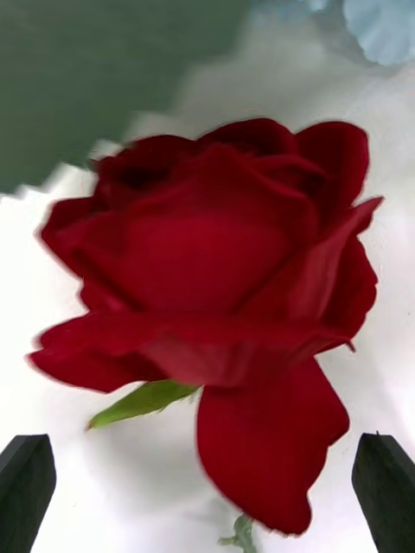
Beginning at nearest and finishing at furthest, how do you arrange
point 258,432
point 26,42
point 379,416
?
point 258,432 → point 26,42 → point 379,416

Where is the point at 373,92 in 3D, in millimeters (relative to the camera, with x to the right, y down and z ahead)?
(59, -65, 119)

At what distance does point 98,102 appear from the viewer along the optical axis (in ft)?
0.38

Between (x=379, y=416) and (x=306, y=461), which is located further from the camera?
(x=379, y=416)

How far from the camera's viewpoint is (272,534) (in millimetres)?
144

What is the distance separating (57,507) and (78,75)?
6.50 inches

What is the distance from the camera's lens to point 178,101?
11.6 centimetres

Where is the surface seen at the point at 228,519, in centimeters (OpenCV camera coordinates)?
(1.0, 10.3, 14.2)

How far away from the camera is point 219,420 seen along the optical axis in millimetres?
85

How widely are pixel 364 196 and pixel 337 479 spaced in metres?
0.12

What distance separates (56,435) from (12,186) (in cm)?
9.6

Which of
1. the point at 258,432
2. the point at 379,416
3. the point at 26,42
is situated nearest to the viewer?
the point at 258,432

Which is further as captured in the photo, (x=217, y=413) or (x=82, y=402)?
(x=82, y=402)

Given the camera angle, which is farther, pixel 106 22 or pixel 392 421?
pixel 392 421

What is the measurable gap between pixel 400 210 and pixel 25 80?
0.14 metres

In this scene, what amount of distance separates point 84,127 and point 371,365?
0.460 feet

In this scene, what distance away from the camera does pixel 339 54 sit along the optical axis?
11.6 cm

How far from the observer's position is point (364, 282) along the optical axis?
0.09 metres

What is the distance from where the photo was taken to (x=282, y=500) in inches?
3.07

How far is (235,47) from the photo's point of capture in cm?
11.4

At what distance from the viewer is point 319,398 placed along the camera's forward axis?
9.5 cm

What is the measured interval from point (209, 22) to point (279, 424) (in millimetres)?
128

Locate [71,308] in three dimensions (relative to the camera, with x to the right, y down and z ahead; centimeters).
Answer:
(-4.9, 1.2, 12.4)
